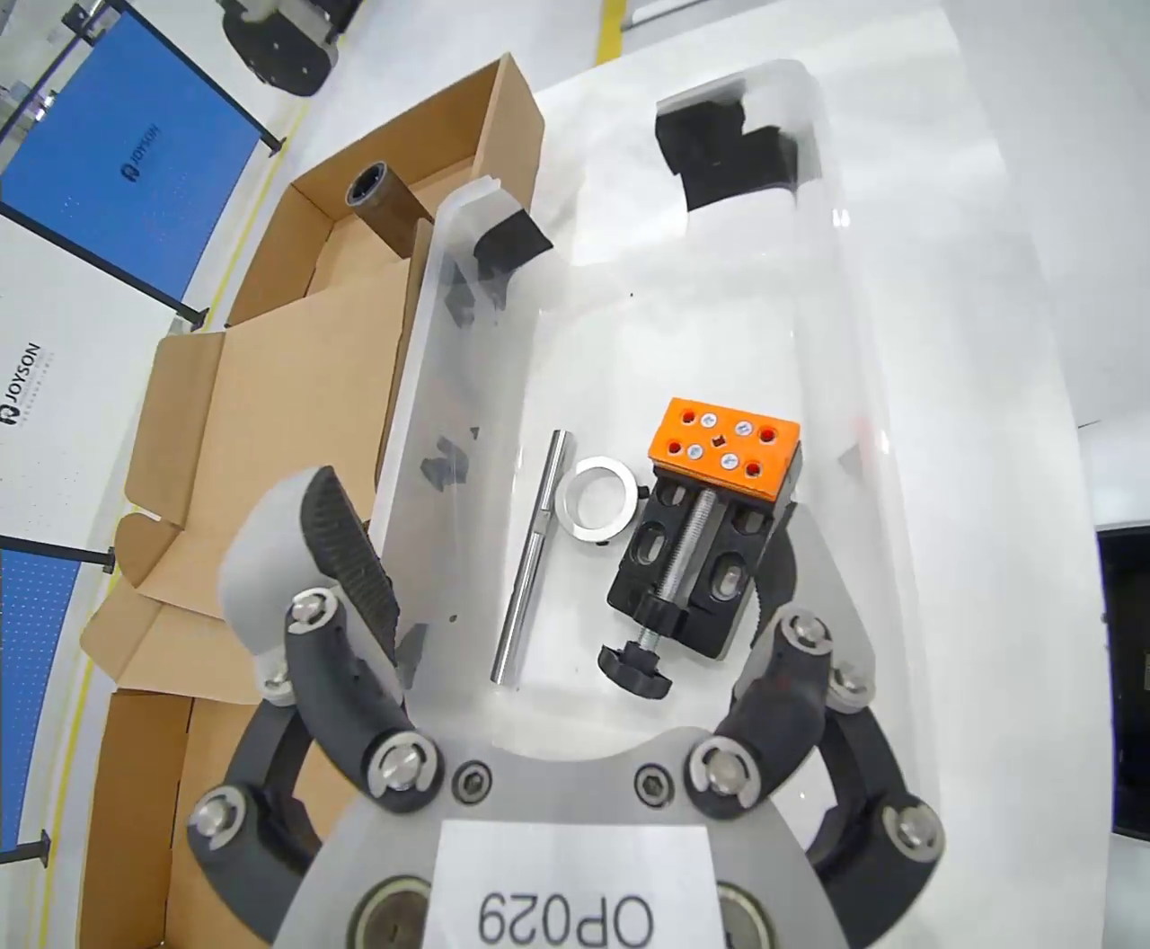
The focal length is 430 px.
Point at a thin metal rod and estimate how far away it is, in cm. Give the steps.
Position in the image: (544, 502)
Opposite edges: (498, 684), (562, 430)
Span in pixels = sqrt((562 - 498)**2 + (684 - 430)**2) = 262 px
Physical span ~ 15.1 cm
Depth = focal length * physical span / span in pixels = 430 * 15.1 / 262 = 24.8 cm
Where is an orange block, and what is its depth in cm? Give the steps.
Position in the image: (744, 453)
Opposite edges: (659, 426), (789, 463)
Span in pixels = sqrt((789 - 659)**2 + (463 - 426)**2) = 135 px
Physical span ~ 5.9 cm
Depth = focal length * physical span / span in pixels = 430 * 5.9 / 135 = 18.8 cm
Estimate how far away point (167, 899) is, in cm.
31.0
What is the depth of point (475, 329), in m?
0.264
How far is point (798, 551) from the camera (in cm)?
10.0
